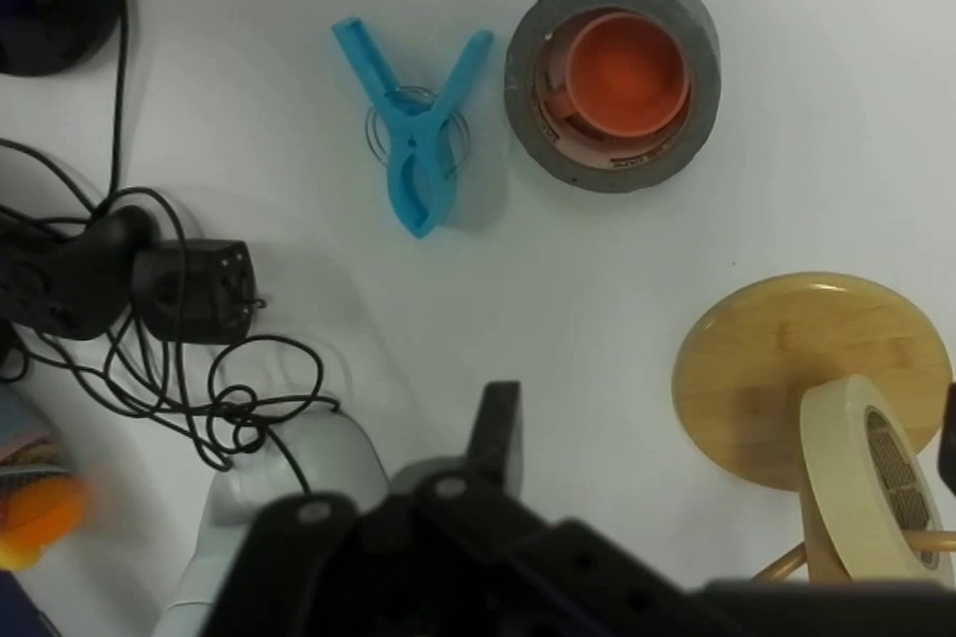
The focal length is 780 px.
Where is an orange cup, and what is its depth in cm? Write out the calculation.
Location: (623, 94)
Endpoints: (569, 54), (686, 98)
Size in pixels = sqrt((686 - 569)^2 + (98 - 54)^2) = 125 px
Physical size: about 6.0 cm
Distance from the camera = focal length * physical size / size in pixels = 780 * 6.0 / 125 = 37.4 cm
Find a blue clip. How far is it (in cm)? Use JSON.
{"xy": [420, 168], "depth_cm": 44.7}
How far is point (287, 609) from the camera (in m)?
0.09
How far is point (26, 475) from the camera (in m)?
0.62
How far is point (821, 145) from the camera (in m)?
0.41
